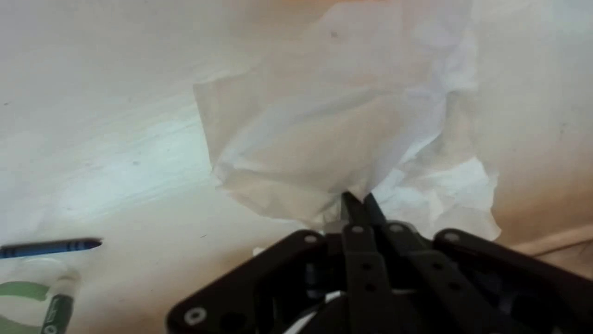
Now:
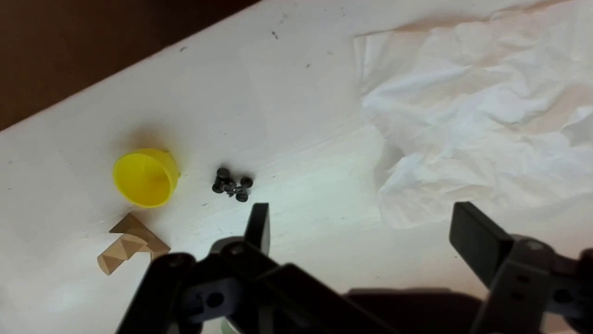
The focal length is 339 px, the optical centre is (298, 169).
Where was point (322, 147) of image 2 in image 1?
[79, 61]
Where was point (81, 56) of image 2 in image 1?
out of view
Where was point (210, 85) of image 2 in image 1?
out of view
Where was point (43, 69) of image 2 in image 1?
out of view
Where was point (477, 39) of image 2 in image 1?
out of view
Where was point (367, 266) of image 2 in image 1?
[190, 226]
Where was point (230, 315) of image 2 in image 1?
on the gripper
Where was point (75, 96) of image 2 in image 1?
out of view
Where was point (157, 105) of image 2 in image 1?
out of view
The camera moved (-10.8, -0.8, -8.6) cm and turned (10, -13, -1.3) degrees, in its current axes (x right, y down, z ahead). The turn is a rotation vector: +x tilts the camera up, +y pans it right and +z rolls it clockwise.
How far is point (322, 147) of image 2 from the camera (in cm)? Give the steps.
Match in image 1: (79, 61)
Lens distortion: small
Corrected for the turn = (79, 61) rotated by (-10, 13, 1.3) degrees = (183, 128)
Shift in x = 183 - 322 = -139 px
Pixels from centre = 183 - 298 = -115 px
Depth = (focal length * move right - pixels from centre * move ahead) / shift = (339 * (-10.8) - (-115) * (-8.6)) / (-139) = (-3661.2 - 989) / (-139) = -4650.2 / (-139) = 33.5 cm
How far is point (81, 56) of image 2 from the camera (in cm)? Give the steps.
Match in image 1: out of view, so can't triangulate
Depth ≈ 123.8 cm
